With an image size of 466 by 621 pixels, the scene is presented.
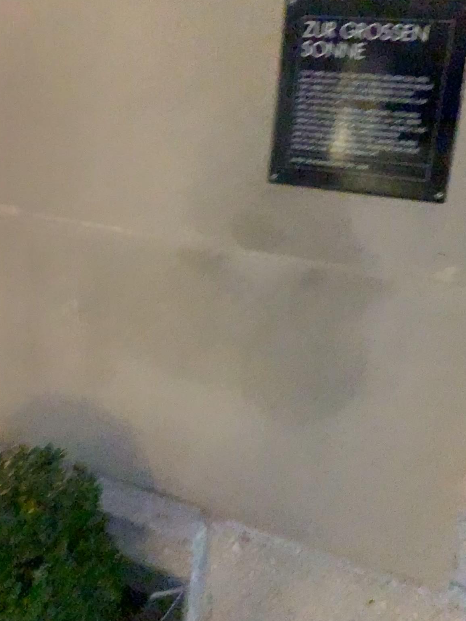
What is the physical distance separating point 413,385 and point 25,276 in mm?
771

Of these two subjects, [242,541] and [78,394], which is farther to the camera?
[78,394]

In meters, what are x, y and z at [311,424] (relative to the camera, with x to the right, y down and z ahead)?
(0.14, 0.20, 1.13)

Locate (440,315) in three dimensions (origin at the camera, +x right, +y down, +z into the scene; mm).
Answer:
(323, 8, 995)

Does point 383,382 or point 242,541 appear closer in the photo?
point 383,382

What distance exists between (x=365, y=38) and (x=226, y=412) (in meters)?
0.67

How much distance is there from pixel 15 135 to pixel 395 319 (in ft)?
2.55

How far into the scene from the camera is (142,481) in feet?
4.27

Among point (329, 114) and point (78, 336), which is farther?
point (78, 336)

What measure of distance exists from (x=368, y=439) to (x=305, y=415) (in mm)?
115

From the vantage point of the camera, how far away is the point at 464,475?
104 cm

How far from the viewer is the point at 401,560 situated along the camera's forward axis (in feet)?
3.69

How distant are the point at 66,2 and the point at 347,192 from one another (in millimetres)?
595

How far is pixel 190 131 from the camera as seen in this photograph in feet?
3.55

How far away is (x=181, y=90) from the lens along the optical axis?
107 centimetres

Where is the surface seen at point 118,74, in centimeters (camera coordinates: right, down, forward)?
(-20, -41, 111)

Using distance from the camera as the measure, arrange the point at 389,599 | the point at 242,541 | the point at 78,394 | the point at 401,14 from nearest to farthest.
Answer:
the point at 401,14 < the point at 389,599 < the point at 242,541 < the point at 78,394

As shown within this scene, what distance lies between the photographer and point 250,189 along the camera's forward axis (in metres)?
1.07

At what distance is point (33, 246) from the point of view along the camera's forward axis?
49.4 inches

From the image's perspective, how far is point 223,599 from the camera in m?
1.25

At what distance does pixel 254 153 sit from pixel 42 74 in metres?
0.43

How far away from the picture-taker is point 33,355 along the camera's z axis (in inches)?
51.9

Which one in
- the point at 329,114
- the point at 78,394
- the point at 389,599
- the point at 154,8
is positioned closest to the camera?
the point at 329,114
